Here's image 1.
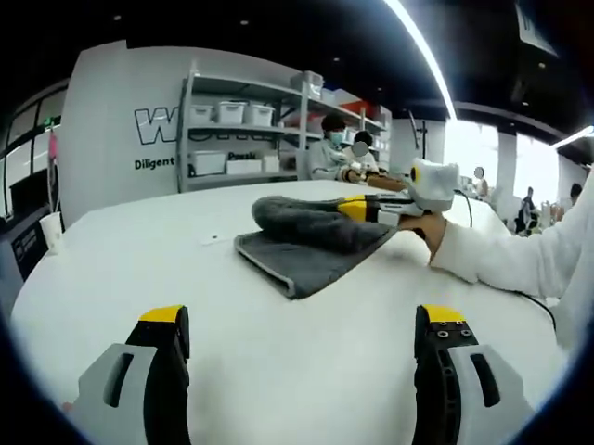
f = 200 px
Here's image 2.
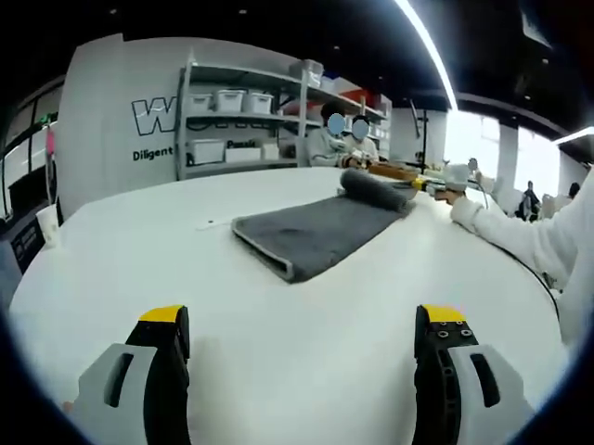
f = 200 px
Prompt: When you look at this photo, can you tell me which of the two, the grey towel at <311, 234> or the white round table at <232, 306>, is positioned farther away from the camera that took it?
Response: The grey towel is the more distant one.

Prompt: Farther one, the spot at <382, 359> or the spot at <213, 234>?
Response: The more distant is the spot at <213, 234>.

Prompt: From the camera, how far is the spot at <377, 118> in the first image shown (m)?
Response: It's 4.51 m away.

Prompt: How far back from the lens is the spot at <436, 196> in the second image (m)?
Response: 0.45 m.

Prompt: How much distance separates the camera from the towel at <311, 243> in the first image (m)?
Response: The towel at <311, 243> in the first image sits about 0.30 m away.

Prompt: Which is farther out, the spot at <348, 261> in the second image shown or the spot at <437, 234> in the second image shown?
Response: Looks like the spot at <437, 234> in the second image shown.

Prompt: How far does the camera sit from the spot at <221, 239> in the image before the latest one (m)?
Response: The camera is 0.34 m from the spot at <221, 239> in the image before the latest one.

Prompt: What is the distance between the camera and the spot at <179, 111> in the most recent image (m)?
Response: Looks like 1.79 m.

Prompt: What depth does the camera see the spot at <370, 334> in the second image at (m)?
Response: It's about 0.13 m away.

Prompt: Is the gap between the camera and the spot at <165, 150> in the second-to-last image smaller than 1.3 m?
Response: No

